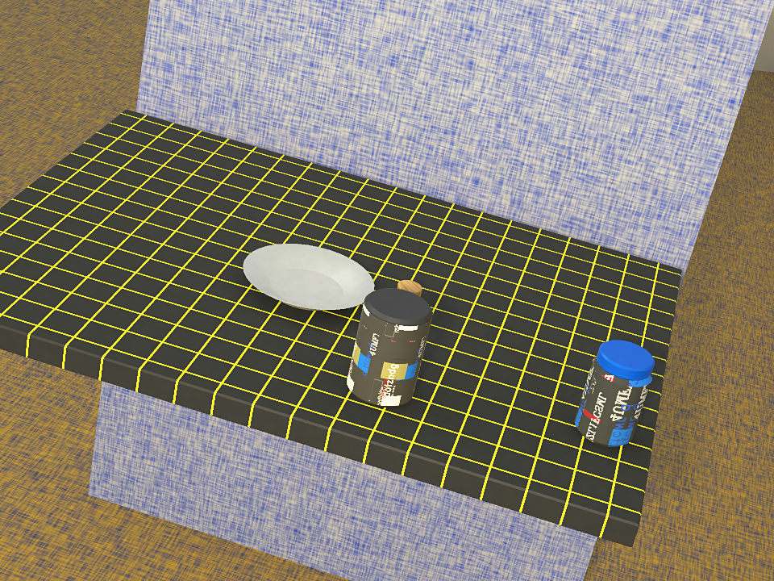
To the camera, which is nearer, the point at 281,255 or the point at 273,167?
the point at 281,255

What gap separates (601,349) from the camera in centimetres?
157.7

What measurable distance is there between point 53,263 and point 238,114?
55.1 centimetres

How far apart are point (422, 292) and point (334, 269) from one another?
114 millimetres

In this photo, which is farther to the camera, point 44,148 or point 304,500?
point 44,148

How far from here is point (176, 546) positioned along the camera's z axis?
2.490 metres

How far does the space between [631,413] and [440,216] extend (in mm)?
545

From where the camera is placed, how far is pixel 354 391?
1.586 metres

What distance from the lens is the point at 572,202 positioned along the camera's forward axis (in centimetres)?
211.7

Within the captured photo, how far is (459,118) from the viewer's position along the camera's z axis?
2.105 meters

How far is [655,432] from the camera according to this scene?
3.116 m

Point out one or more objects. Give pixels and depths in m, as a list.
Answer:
- jar (614,393): 1.566 m

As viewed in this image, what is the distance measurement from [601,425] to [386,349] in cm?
24.9

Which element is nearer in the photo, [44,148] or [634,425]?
[634,425]

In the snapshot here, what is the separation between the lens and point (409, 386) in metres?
1.580

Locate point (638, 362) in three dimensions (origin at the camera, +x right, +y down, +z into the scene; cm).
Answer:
(26.7, 7.7, 156.8)

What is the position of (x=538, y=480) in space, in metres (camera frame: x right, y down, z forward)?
(0.156, 0.195, 1.521)

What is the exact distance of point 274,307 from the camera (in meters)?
1.725
